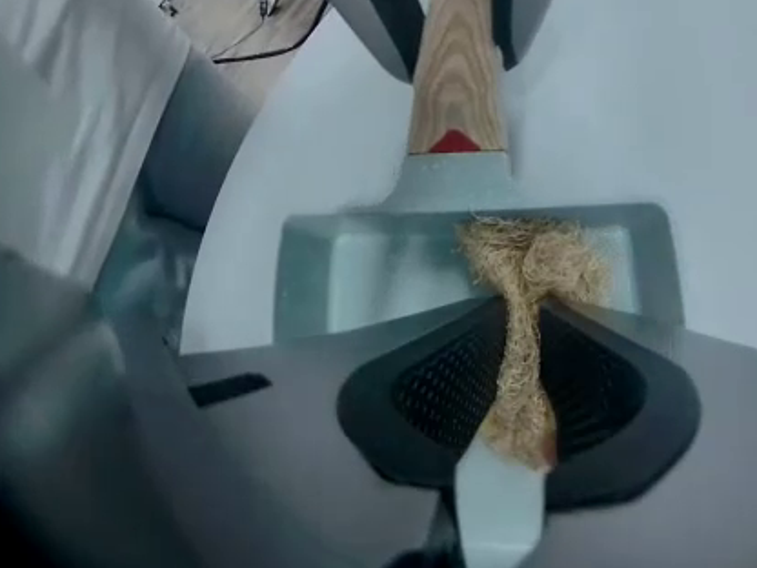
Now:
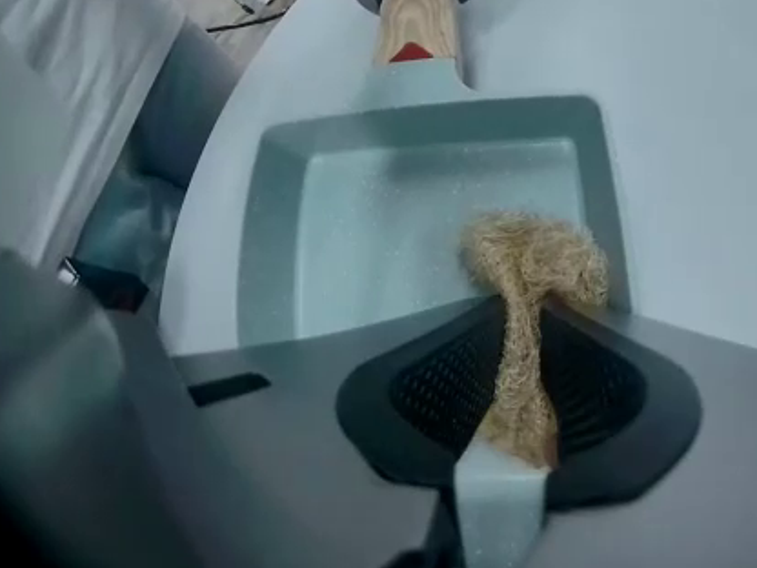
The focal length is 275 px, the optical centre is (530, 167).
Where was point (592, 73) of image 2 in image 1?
[639, 145]
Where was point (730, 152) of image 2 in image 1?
out of view
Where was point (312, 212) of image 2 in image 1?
[344, 298]
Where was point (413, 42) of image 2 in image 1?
[457, 130]
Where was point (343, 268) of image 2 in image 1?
hidden
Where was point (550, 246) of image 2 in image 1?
moved
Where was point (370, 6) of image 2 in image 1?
[396, 72]
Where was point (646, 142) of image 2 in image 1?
[695, 222]
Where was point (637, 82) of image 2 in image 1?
[685, 154]
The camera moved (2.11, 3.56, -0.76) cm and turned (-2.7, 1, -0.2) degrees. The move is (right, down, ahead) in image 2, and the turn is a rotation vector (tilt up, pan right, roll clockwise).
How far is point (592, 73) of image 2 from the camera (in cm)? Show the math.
Same point in image 1: (639, 145)
Lens distortion: small
Without the rotation = (639, 145) rotated by (2.7, -1, 0.2) degrees = (634, 132)
Disparity in y = 132 − 73 = 59 px
Pixels from centre = 132 − 167 = -35 px
Depth = (focal length × move down − pixels from centre × move ahead) ÷ disparity = (275 × 3.56 − (-35) × (-0.76)) ÷ 59 = (979 − 26.6) ÷ 59 = 952.4 ÷ 59 = 16.1 cm
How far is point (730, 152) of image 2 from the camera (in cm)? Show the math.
Same point in image 1: out of view, so can't triangulate
Depth ≈ 13.6 cm
